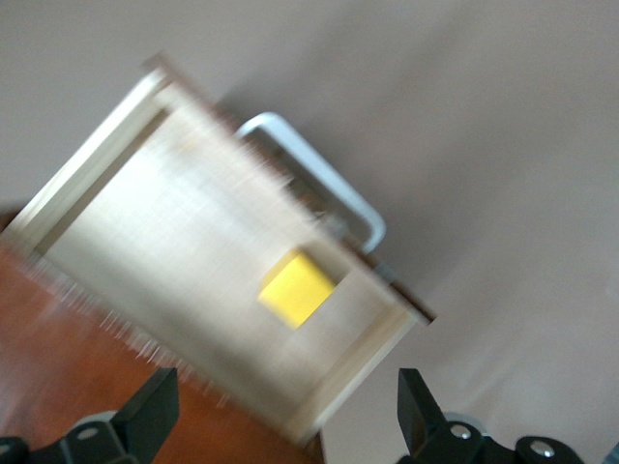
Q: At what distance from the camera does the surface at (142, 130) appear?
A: 33.7 centimetres
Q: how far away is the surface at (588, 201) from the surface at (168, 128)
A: 56.3 centimetres
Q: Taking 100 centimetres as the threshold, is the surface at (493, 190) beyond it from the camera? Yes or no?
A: no
